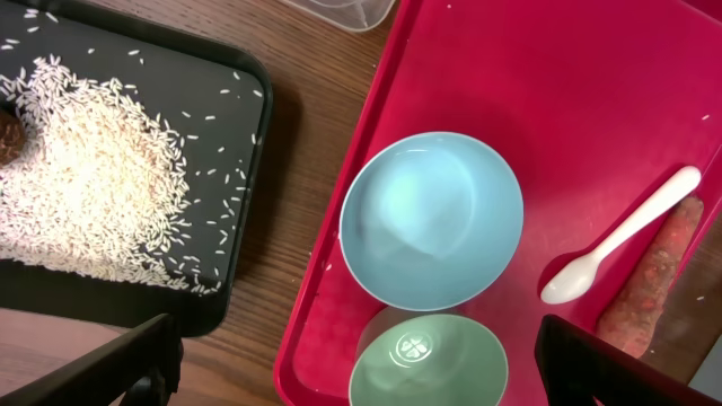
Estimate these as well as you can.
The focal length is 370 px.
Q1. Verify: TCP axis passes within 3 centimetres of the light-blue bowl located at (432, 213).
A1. no

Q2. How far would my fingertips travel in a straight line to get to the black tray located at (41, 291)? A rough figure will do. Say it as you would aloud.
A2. twenty-six centimetres

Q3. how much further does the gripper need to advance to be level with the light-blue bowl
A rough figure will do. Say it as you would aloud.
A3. eighteen centimetres

